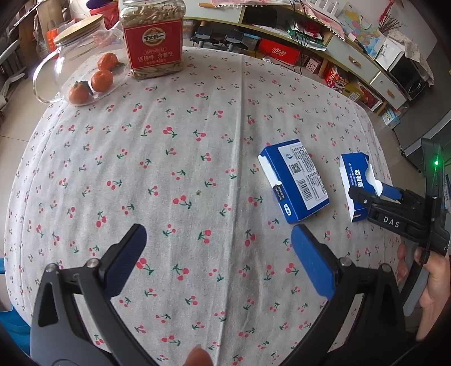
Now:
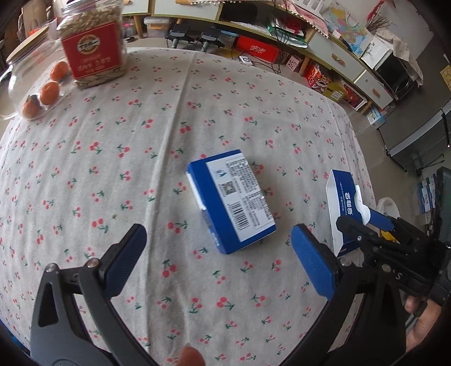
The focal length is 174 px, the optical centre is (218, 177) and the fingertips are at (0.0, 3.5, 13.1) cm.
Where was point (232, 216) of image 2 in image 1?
[300, 190]
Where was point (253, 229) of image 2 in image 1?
[315, 200]
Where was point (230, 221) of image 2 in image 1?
[300, 193]
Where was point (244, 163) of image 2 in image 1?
[303, 150]
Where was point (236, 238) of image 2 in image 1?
[304, 207]
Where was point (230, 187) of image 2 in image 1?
[296, 167]
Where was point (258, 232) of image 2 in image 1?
[318, 203]
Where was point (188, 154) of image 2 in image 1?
[257, 141]
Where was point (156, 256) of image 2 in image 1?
[240, 227]
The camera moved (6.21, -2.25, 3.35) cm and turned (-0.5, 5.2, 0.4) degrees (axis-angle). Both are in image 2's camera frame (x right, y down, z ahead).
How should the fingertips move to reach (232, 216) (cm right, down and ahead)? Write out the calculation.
Match in image 1: (300, 190)
Lens distortion: too large to triangulate
Depth by eye ≈ 14.9 cm
Right of the camera ≈ 1.2 cm
Down from the camera ≈ 3.5 cm
From the fingertips = (right, down, depth) - fingertips = (1.2, 3.5, 14.9) - (0.0, 3.5, 13.1) = (1.2, 0.0, 1.8) cm
Between the fingers? no
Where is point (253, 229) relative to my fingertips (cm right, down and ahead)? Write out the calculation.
Match in image 1: (315, 200)
Lens distortion: too large to triangulate
Depth by eye ≈ 14.9 cm
Right of the camera ≈ 3.2 cm
Down from the camera ≈ 4.7 cm
From the fingertips = (right, down, depth) - fingertips = (3.2, 4.7, 14.9) - (0.0, 3.5, 13.1) = (3.2, 1.2, 1.8) cm
Between the fingers? maybe
